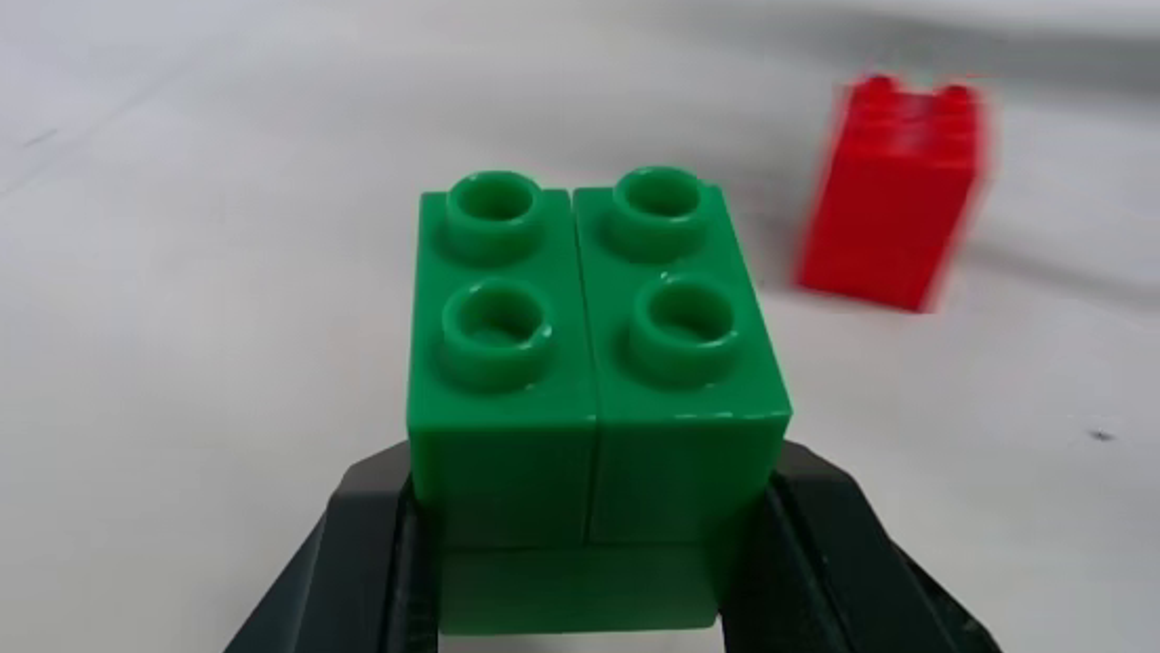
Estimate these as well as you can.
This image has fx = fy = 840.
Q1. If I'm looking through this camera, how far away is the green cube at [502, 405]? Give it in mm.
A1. Somewhere near 73 millimeters.

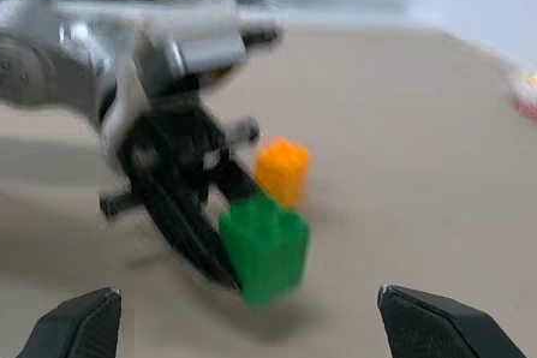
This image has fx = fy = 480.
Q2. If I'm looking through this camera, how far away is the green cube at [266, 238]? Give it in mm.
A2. Somewhere near 234 millimeters.

